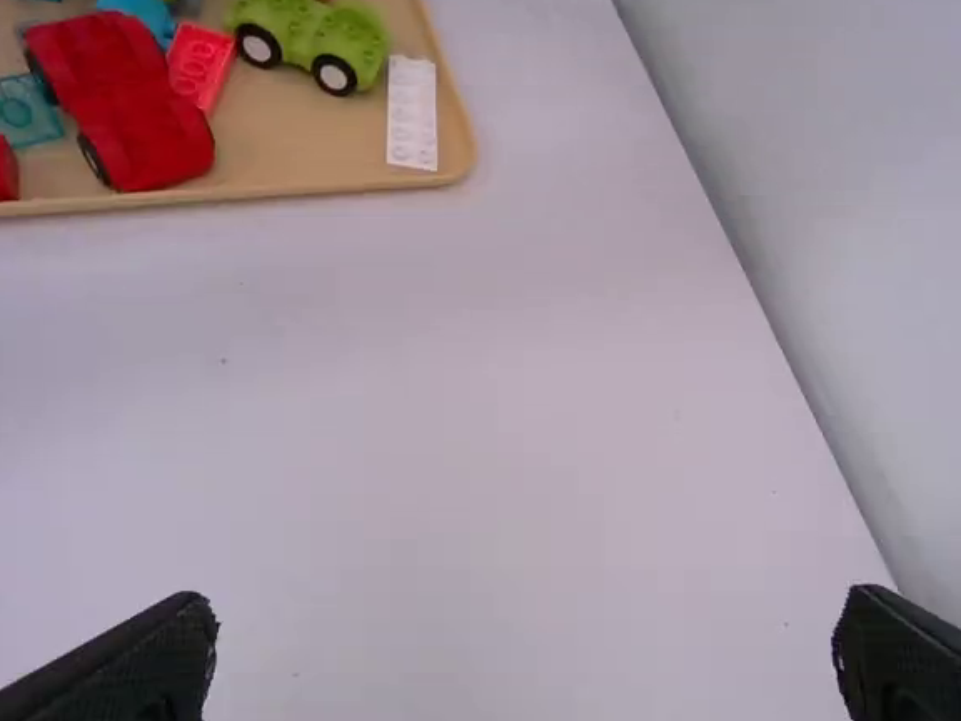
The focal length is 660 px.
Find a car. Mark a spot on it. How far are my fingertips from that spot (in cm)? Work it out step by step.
Where the fingertips would meet: at (530, 626), depth ≈ 9.5 cm
Car: at (281, 27), depth ≈ 39.9 cm
Ahead = object depth - fingertip depth = 39.9 - 9.5 = 30.4 cm
Right of the fingertips ≈ -15.1 cm
Down from the fingertips ≈ -25.6 cm
Straight-line distance = √(ahead² + right² + down²) = √(30.4² + (-15.1)² + (-25.6)²) = 42.5 cm
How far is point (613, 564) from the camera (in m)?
0.348
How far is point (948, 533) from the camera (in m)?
0.390
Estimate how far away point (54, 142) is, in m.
0.350
